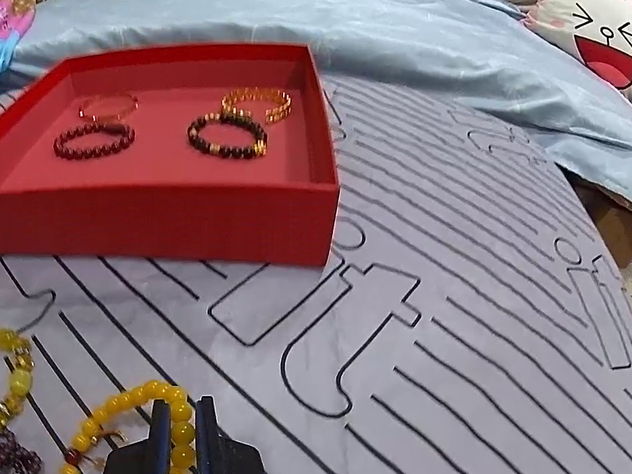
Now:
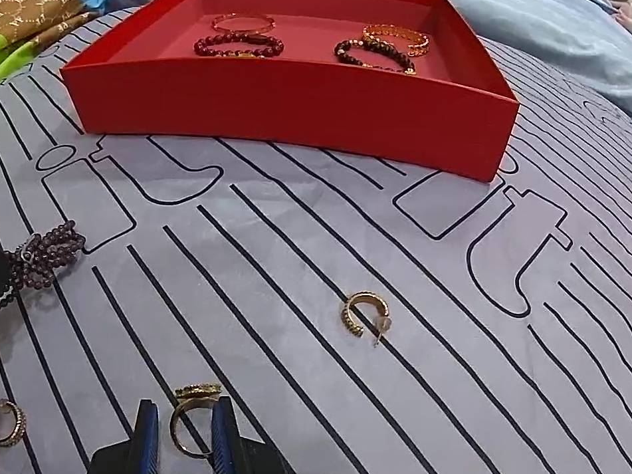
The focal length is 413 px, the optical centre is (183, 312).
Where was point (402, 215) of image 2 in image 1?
[216, 325]
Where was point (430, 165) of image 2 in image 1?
[257, 259]
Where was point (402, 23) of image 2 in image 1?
[267, 83]
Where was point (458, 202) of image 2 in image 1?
[282, 298]
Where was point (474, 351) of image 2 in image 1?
[279, 461]
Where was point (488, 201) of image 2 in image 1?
[319, 290]
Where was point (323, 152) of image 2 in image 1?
[149, 262]
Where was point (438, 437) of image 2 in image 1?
out of view
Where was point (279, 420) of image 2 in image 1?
out of view
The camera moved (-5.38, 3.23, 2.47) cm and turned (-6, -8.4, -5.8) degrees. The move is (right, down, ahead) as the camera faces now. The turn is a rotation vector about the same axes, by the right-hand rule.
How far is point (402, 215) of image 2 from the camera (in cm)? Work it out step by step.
Same point in image 1: (216, 325)
Lens distortion: too large to triangulate
Depth by eye: about 16.1 cm
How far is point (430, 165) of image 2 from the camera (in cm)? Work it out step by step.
Same point in image 1: (257, 259)
Lens distortion: too large to triangulate
Depth by eye: about 16.9 cm
